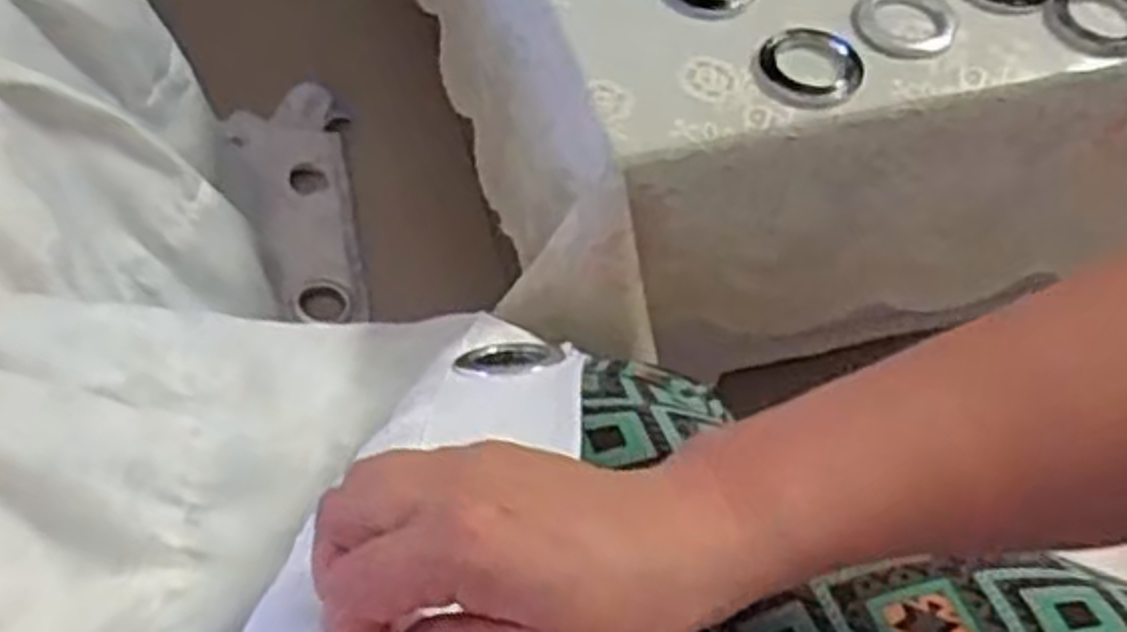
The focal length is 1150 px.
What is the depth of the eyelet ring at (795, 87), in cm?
70.9
